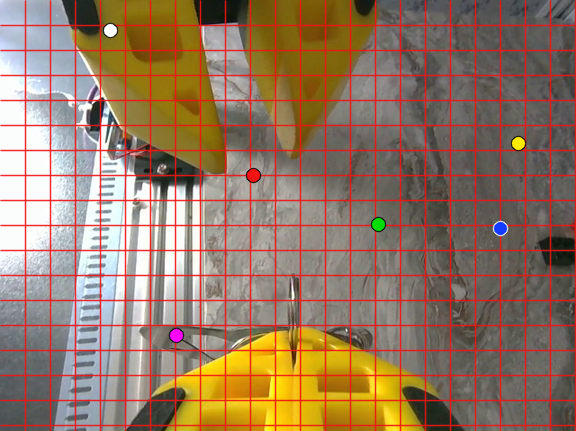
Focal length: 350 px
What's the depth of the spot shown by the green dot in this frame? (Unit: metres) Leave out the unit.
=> 0.438
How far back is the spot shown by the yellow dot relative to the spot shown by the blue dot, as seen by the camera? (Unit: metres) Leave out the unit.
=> 0.072
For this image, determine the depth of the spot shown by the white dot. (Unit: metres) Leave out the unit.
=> 0.071
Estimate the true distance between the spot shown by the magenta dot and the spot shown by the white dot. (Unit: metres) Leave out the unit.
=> 0.331
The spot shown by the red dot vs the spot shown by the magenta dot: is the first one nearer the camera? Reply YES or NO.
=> NO
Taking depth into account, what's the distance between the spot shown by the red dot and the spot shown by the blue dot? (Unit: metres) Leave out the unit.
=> 0.330
